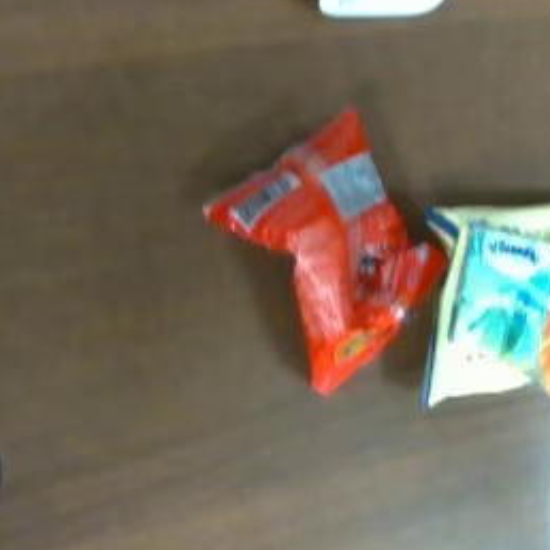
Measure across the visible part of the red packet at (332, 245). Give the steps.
Actual size ≈ 13.0 cm
Opposite edges: (278, 160), (391, 338)
Size in the image = √((391 − 278)² + (338 − 160)²) = 211 px
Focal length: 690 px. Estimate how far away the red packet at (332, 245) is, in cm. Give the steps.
Distance = focal length × actual size ÷ size in the image = 690 × 13.0 ÷ 211 = 42.5 cm
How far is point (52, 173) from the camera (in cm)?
41.9
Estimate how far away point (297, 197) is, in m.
0.405
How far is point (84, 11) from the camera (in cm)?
43.8
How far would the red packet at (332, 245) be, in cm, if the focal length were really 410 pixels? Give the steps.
Distance = focal length × actual size ÷ size in the image = 410 × 13.0 ÷ 211 = 25.3 cm
